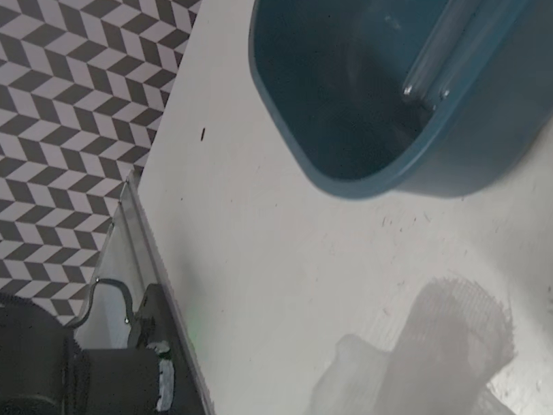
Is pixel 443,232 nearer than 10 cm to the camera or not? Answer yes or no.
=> no
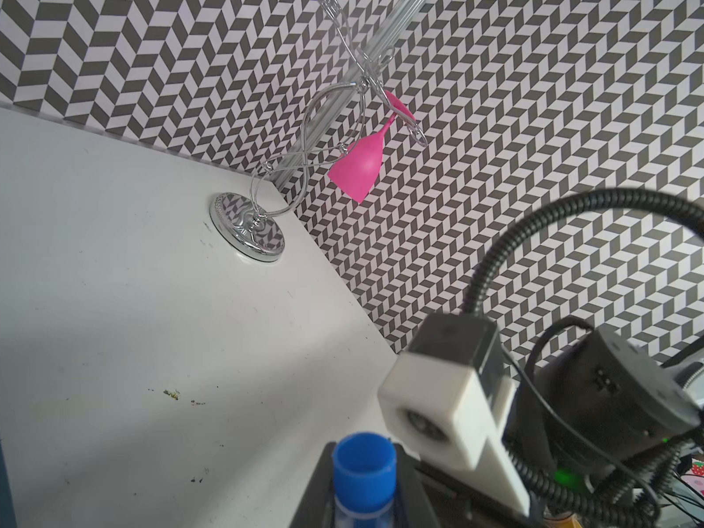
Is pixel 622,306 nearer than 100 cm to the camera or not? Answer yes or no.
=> yes
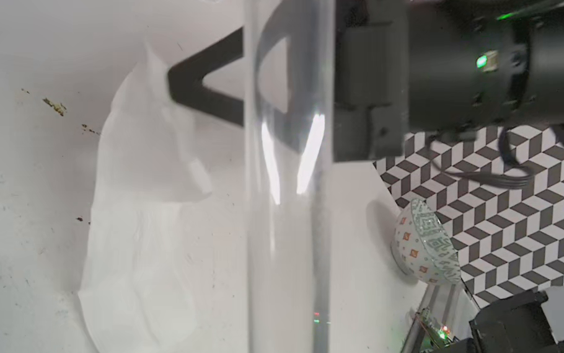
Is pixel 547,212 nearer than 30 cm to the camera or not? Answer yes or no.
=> no
